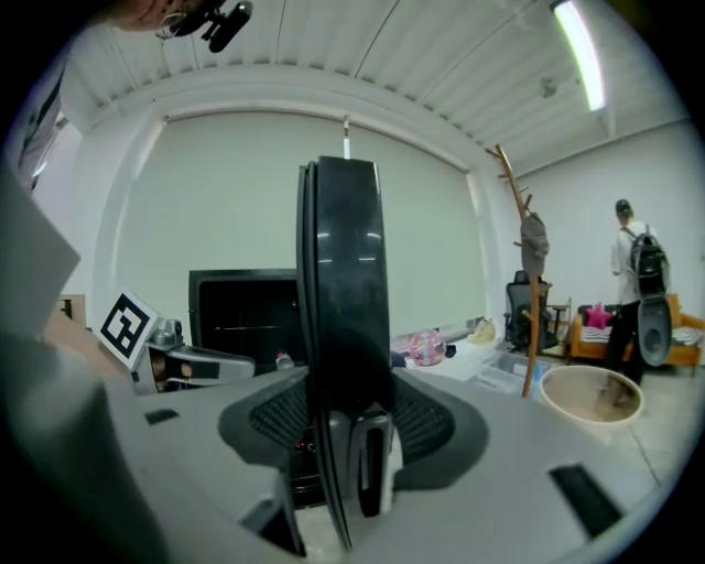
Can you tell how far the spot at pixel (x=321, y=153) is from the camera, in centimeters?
110.4 cm
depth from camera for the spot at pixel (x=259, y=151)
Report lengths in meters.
0.935 m
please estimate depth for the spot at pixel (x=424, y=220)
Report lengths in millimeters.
1420 mm
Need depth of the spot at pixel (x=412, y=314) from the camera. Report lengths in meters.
1.326 m
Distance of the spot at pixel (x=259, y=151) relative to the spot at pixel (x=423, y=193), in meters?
1.481 m
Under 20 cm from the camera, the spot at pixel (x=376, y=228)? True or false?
true
